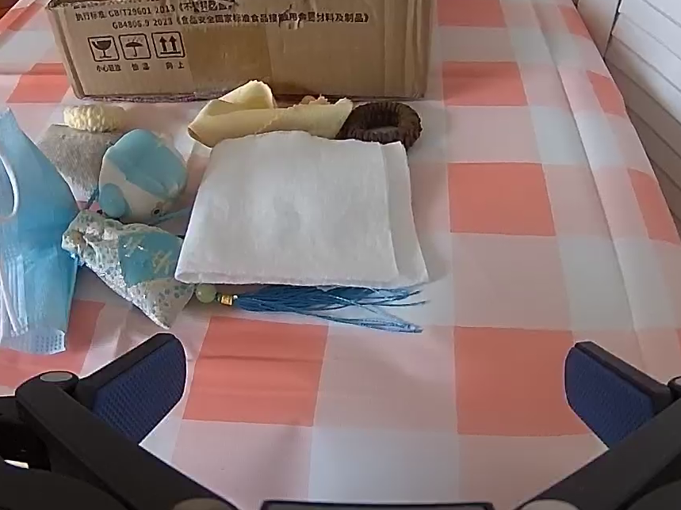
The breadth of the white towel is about eleven centimetres.
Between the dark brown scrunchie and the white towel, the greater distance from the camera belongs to the dark brown scrunchie.
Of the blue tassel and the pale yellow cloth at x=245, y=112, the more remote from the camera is the pale yellow cloth.
